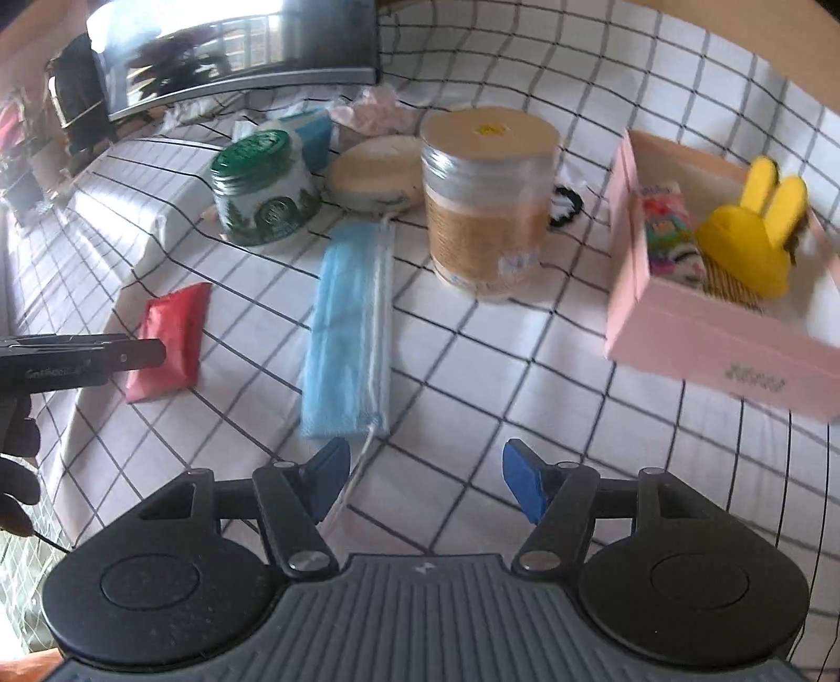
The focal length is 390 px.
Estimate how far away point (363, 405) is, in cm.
20.6
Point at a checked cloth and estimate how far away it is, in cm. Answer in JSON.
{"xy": [552, 398], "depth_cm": 21.5}
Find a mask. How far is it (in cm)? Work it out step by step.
Pixel: (352, 324)
Opposite edges: (310, 328), (392, 331)
Apparent span = √((392 − 310)² + (331 − 328)²) = 82 px
Actual span ≈ 5.2 cm
Distance from the camera = focal length × actual span ÷ apparent span = 390 × 5.2 ÷ 82 = 24.7 cm
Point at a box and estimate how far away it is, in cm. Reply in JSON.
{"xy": [697, 336], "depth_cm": 17.3}
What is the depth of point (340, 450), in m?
0.117
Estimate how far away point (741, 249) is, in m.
0.202
